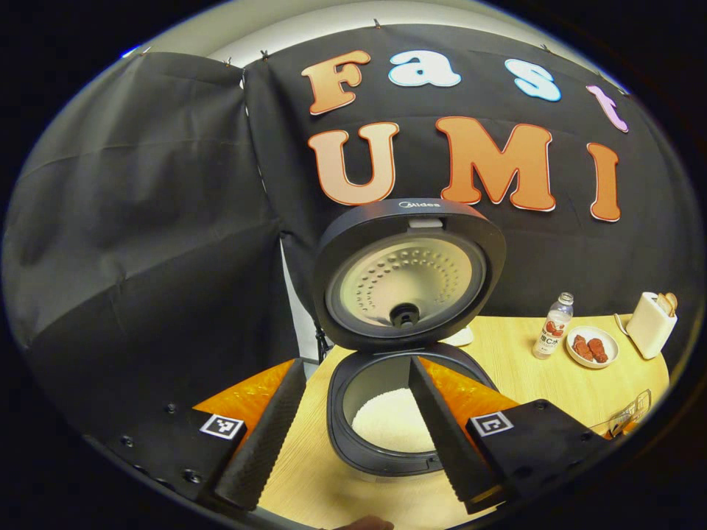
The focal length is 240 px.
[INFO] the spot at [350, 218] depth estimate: 21.3 cm
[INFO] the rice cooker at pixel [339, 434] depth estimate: 20.1 cm
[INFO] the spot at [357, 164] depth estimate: 71.1 cm
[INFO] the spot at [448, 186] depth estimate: 60.0 cm
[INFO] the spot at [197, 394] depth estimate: 53.0 cm
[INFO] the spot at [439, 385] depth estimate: 10.5 cm
